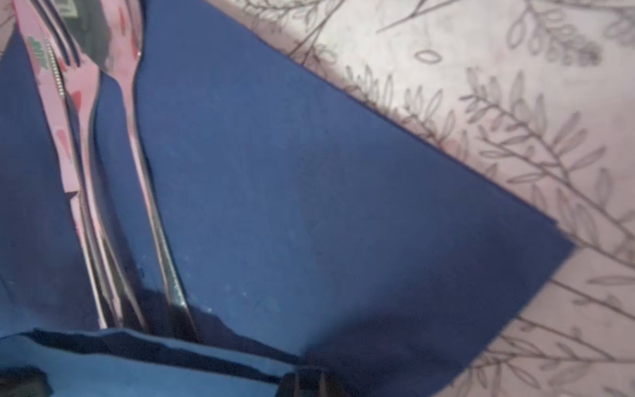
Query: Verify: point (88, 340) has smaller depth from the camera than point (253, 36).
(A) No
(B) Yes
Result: A
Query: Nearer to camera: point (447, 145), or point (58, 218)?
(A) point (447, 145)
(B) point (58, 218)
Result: A
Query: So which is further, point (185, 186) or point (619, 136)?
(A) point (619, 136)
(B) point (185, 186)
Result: B
